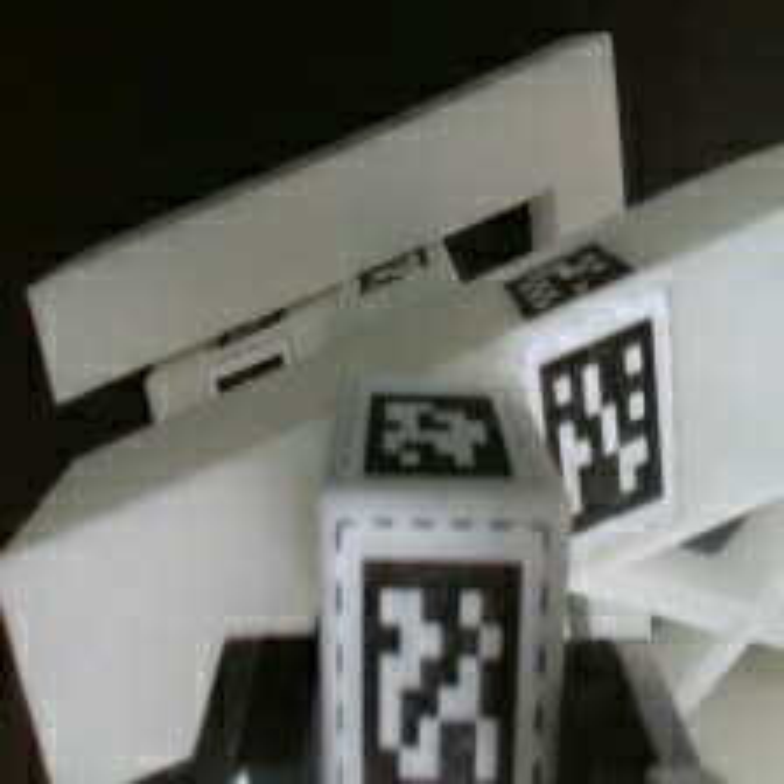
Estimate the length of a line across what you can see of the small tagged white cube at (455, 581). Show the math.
True size ~ 2.8 cm
Opposite edges: (323, 581), (565, 581)
Apparent size = 565 - 323 = 242 px
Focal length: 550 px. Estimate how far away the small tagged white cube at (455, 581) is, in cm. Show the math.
Depth = focal length * true size / apparent size = 550 * 2.8 / 242 = 6.4 cm
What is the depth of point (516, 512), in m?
0.064
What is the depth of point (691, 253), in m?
0.097
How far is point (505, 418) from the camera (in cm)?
7.8
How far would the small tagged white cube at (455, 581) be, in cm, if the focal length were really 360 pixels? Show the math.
Depth = focal length * true size / apparent size = 360 * 2.8 / 242 = 4.2 cm
